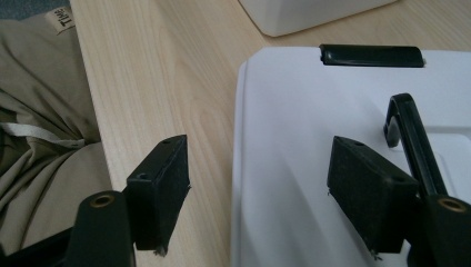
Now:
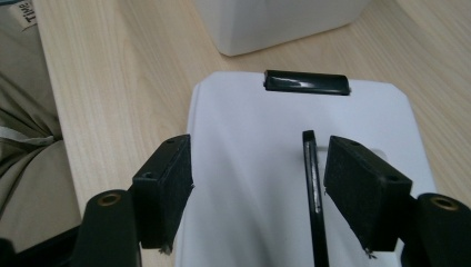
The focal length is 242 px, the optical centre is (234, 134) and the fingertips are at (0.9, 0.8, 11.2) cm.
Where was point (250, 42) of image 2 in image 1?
[296, 21]
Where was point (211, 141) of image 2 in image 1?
[262, 124]
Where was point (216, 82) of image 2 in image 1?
[265, 59]
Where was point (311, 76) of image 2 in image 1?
[376, 48]
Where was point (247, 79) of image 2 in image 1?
[301, 54]
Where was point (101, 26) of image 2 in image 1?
[136, 14]
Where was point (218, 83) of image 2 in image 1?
[268, 60]
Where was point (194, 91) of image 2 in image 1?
[241, 70]
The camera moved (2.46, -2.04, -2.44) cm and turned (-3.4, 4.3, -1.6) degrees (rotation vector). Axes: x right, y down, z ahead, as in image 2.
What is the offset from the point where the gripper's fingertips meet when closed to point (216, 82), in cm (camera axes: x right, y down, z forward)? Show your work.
In image 1: (265, 59)
Lens distortion: small
With the camera's turn undone = (265, 59) rotated by (3.4, -4.3, 1.6) degrees = (249, 44)
Shift in y = 44 - 82 = -38 px
Pixels from centre = 44 - 134 = -90 px
Depth = (focal length × move down - pixels from centre × move ahead) / shift = (242 × (-2.04) - (-90) × (-2.44)) / (-38) = (-493.68 - 219.6) / (-38) = -713.28 / (-38) = 18.8 cm
Right of the camera = (x - centre x) × depth / focal length = (216 - 234) × 18.8 / 242 = -1.4 cm
Down from the camera = (y - centre y) × depth / focal length = (82 - 134) × 18.8 / 242 = -4.0 cm
From the fingertips = (right, down, depth) - fingertips = (-1.4, -4.0, 18.8) - (0.9, 0.8, 11.2) = (-2.3, -4.8, 7.6) cm
If I closed now, would that point be between the fingertips? no
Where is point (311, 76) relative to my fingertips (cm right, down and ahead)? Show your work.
In image 1: (376, 48)
Lens distortion: small
With the camera's turn undone = (376, 48) rotated by (3.4, -4.3, 1.6) degrees = (358, 39)
Shift in x = 358 - 311 = 47 px
Pixels from centre = 358 - 234 = 124 px
Depth = (focal length × move right - pixels from centre × move ahead) / shift = (242 × 2.46 - 124 × (-2.44)) / 47 = (595.32 - (-302.56)) / 47 = 897.88 / 47 = 19.1 cm
Right of the camera = (x - centre x) × depth / focal length = (311 - 234) × 19.1 / 242 = 6.1 cm
Down from the camera = (y - centre y) × depth / focal length = (76 - 134) × 19.1 / 242 = -4.6 cm
From the fingertips = (right, down, depth) - fingertips = (6.1, -4.6, 19.1) - (0.9, 0.8, 11.2) = (5.2, -5.4, 7.9) cm
If I closed now, would that point be between the fingertips? no
